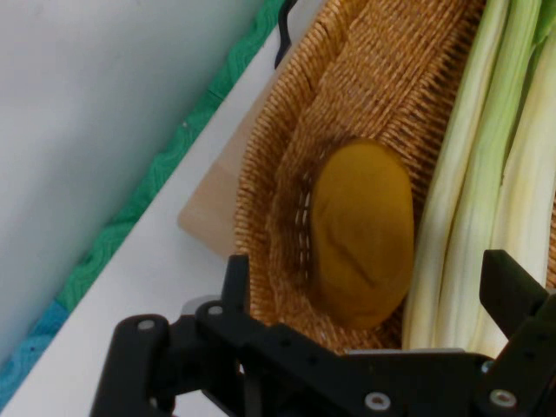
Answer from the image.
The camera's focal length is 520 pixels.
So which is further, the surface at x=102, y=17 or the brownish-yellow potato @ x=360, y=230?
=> The farther one is the surface at x=102, y=17.
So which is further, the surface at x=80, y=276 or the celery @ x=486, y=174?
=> The farther one is the surface at x=80, y=276.
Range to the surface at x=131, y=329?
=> Close to 12.7 centimetres.
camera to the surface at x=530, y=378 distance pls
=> 9.9 centimetres.
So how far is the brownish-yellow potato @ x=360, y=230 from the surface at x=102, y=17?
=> The distance is about 28.6 centimetres.
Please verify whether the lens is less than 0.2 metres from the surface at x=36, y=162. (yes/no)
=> no
